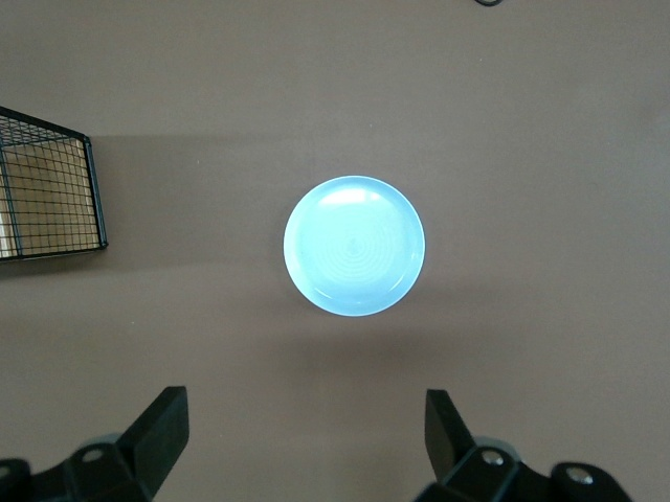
What's the z-distance of pixel (319, 248) from the camera?
Answer:
547 millimetres.
Which of pixel (613, 104) or pixel (482, 479) is the shorter distance from the camera?
Answer:
Pixel (482, 479).
Depth of pixel (35, 204) from the viewer?
Answer:
542 millimetres.
Estimate the distance from the camera to pixel (505, 274).
Answer:
545 millimetres.
Find the distance between pixel (460, 90) and the camera.
Answer:
524 millimetres.
Pixel (249, 442) is how far from the camera?
Answer:
582 millimetres.
